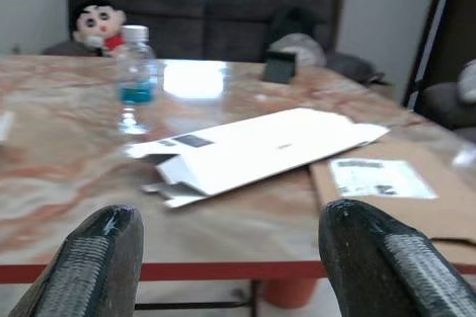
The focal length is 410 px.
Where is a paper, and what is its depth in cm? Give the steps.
Position in the image: (358, 176)
Edge pixels: (334, 176), (423, 179)
Apparent span = sqrt((423 - 334)**2 + (179 - 176)**2) = 89 px
Physical span ~ 10.0 cm
Distance = focal length * physical span / apparent span = 410 * 10.0 / 89 = 46.1 cm
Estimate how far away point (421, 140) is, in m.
0.616
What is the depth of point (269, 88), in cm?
86.9
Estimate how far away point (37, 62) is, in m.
0.986
